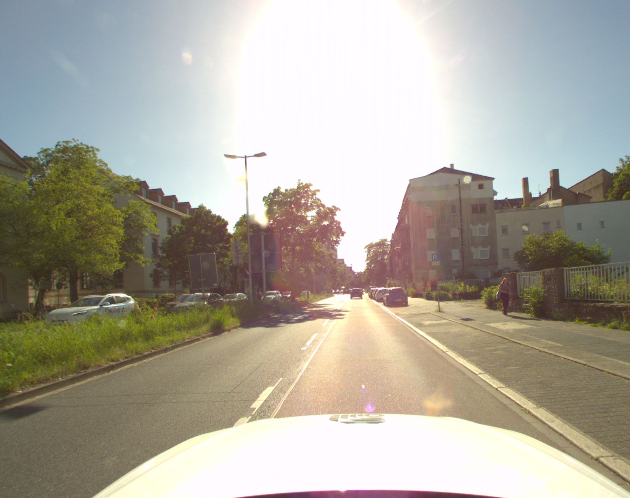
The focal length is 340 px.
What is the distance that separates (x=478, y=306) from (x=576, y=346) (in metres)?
13.0

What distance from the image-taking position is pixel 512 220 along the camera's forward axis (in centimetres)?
5111

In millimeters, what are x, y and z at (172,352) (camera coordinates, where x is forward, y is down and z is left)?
(8915, 2663, 3635)

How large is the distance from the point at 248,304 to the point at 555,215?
52.1 meters

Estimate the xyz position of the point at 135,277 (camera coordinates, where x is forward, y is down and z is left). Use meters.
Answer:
(45.44, 3.84, 22.52)

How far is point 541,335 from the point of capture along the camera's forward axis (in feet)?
26.1

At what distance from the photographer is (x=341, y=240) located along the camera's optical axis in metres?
34.8

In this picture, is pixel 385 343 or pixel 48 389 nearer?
pixel 48 389

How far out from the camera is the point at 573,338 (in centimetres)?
739

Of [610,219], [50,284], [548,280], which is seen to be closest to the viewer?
[548,280]

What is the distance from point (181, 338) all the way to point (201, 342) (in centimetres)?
63

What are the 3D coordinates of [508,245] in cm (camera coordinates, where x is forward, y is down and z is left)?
(5089, -61, -3106)

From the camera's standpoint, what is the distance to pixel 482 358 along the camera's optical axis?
648 cm

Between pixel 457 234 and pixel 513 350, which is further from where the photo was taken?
pixel 457 234

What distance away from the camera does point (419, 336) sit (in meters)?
10.1

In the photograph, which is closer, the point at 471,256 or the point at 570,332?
the point at 570,332

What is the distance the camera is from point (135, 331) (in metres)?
8.80

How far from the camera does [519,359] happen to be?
6078 mm

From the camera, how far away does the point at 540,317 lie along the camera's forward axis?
11.6 metres

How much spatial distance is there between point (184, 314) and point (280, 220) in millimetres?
17464

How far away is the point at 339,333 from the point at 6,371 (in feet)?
25.9

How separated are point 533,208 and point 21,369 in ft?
197

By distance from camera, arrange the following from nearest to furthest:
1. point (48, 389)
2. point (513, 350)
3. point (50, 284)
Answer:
1. point (48, 389)
2. point (513, 350)
3. point (50, 284)
